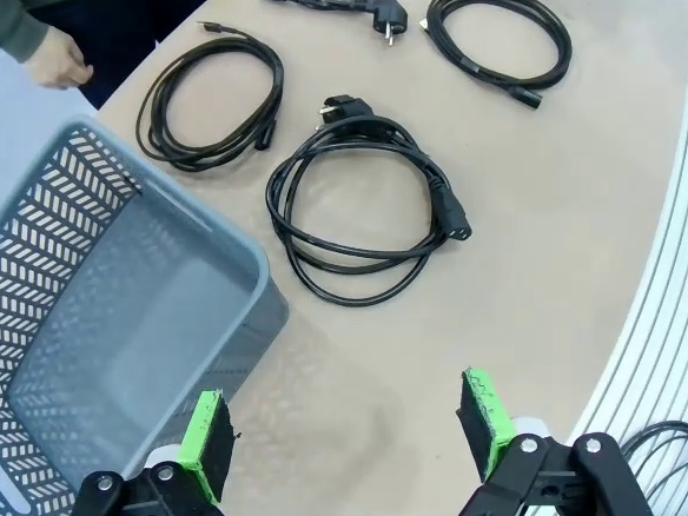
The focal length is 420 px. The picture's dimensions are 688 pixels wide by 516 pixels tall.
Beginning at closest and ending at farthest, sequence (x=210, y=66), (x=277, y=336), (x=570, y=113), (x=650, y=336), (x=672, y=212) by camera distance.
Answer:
(x=277, y=336) → (x=570, y=113) → (x=210, y=66) → (x=650, y=336) → (x=672, y=212)

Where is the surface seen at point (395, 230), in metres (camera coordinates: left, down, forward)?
(-0.044, -0.024, 0.364)

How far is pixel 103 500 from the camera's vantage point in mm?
77

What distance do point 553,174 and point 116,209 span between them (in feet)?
1.398

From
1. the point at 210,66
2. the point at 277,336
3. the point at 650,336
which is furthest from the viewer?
the point at 650,336

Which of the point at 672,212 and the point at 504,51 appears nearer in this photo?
the point at 504,51

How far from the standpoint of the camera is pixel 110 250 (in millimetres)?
372

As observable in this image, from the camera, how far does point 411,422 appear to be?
0.321 meters

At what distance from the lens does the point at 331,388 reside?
331 millimetres

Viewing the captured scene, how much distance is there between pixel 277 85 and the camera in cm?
39.1

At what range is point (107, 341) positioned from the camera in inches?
13.75

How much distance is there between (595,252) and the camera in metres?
0.350

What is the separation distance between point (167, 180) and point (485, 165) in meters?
0.278

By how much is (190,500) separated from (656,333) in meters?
0.599

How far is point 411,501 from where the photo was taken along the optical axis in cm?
30.4

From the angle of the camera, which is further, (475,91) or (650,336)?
(650,336)

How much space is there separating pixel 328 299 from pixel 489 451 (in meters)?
0.254

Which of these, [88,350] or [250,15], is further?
[250,15]

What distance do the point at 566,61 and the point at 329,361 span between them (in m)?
0.403

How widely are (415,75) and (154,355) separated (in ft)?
1.214

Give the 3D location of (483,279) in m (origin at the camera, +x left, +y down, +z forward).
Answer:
(-0.119, 0.018, 0.349)

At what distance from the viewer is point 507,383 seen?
325mm

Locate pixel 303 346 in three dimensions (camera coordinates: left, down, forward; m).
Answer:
(0.033, 0.073, 0.341)
